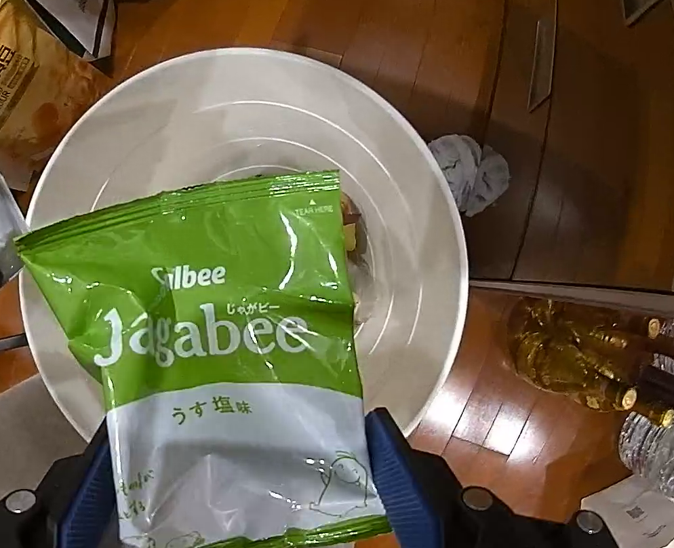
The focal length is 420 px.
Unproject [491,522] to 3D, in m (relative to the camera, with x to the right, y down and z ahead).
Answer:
(0.033, 0.046, 0.068)

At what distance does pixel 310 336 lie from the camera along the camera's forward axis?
4.36 inches

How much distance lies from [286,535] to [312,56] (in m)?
0.79

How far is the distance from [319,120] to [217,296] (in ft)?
0.64

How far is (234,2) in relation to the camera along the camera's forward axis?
2.348ft

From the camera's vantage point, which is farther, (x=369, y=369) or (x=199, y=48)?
(x=199, y=48)

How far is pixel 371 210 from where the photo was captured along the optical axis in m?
0.32

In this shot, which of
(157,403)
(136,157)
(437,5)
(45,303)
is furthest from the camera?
(437,5)

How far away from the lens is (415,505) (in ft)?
0.26

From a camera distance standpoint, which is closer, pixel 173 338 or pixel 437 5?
pixel 173 338

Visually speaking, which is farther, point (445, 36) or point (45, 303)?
point (445, 36)

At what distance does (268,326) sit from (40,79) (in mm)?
708

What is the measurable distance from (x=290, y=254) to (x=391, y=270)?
0.704ft

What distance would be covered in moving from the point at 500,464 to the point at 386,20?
2.902 ft

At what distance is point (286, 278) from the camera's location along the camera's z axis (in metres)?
0.12

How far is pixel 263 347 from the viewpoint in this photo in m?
0.10

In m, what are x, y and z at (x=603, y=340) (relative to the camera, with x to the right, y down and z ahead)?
(0.439, 0.090, 0.572)

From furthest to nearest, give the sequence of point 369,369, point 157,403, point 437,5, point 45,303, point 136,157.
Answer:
point 437,5 → point 369,369 → point 136,157 → point 45,303 → point 157,403

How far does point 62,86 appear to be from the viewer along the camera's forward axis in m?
0.57

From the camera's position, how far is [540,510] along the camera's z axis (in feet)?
2.36

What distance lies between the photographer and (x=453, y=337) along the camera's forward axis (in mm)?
217

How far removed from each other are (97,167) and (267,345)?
0.731 ft

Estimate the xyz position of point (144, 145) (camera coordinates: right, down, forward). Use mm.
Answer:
(-132, -95, 267)
